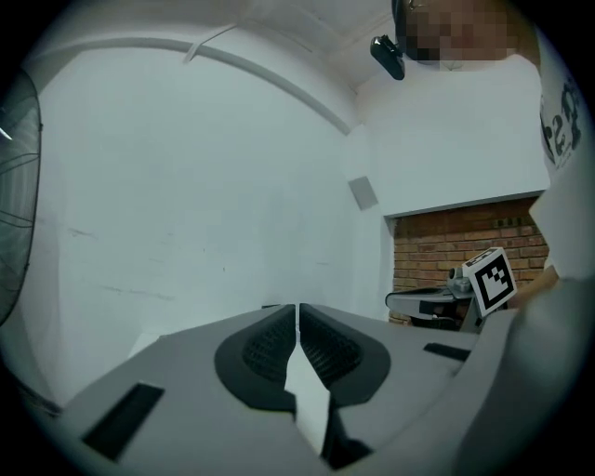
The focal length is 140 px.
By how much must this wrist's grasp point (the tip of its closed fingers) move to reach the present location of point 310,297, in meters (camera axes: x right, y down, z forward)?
(0.052, 0.257, 0.586)

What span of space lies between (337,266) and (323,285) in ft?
0.513

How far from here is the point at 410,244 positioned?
2.926ft

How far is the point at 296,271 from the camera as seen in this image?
2.160 ft

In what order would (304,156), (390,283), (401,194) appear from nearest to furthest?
1. (304,156)
2. (401,194)
3. (390,283)

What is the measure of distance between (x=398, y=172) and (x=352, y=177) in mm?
363

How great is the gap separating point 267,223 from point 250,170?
245mm

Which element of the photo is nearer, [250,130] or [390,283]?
[250,130]

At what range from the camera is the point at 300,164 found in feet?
2.375

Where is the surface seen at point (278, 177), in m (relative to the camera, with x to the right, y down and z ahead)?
(-0.095, -0.289, 0.636)

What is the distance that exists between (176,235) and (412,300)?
63.3 centimetres

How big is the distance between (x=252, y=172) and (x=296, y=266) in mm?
472

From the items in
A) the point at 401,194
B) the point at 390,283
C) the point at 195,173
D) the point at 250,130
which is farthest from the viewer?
the point at 390,283

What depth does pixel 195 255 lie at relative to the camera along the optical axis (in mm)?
423

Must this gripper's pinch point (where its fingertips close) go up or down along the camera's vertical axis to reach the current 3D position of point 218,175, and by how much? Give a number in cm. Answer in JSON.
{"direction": "up", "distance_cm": 29.8}

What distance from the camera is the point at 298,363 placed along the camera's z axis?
1.912ft

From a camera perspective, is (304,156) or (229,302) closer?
(229,302)

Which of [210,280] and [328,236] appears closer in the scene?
[210,280]

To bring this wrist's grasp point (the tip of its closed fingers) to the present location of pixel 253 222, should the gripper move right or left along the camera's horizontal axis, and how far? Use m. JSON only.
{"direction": "left", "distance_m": 0.192}

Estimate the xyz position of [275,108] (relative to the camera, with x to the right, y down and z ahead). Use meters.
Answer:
(-0.134, -0.763, 0.649)

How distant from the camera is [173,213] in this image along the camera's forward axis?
1.264ft

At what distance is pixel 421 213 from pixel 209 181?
4.244 feet

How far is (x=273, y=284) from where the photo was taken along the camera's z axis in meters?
0.586

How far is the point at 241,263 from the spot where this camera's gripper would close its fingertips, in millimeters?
467

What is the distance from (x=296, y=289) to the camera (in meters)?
0.649

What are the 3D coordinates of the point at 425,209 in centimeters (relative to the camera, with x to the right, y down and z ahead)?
(82.6, -18.2, 72.3)

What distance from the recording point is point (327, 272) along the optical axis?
78.0 cm
